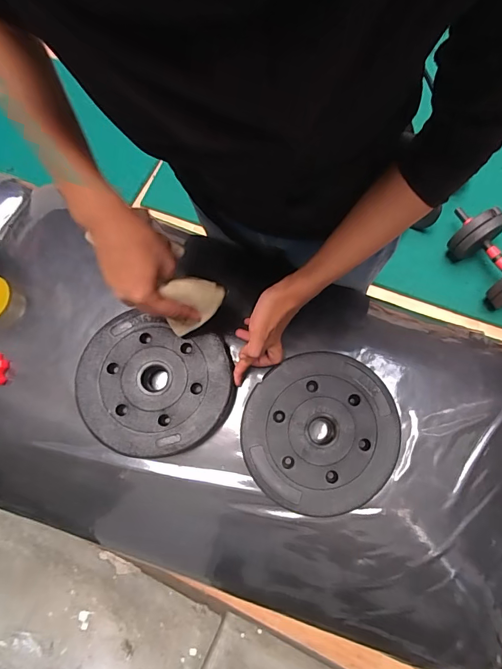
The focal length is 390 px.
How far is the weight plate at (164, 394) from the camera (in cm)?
47.6
